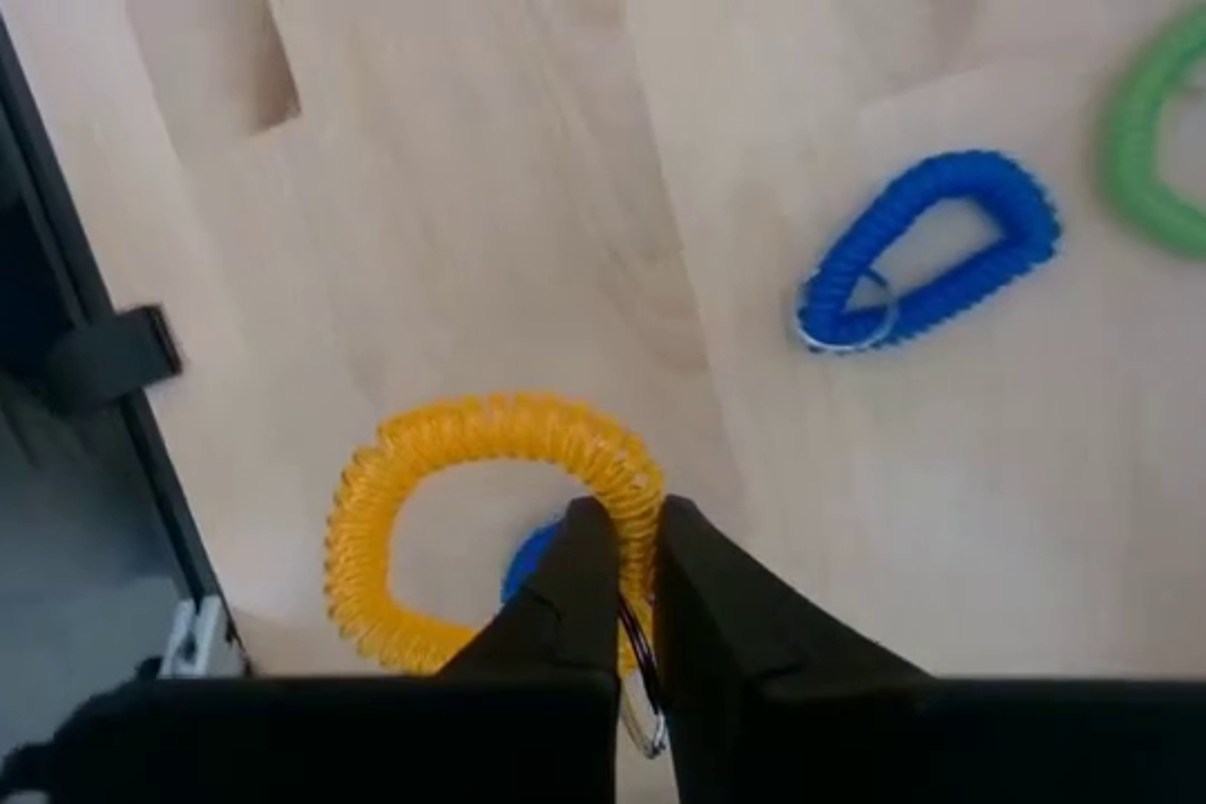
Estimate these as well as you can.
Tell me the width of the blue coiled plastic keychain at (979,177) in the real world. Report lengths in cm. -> 3.3 cm
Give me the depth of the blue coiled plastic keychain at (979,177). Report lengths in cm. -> 15.8 cm
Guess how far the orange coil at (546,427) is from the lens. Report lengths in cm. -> 9.5 cm
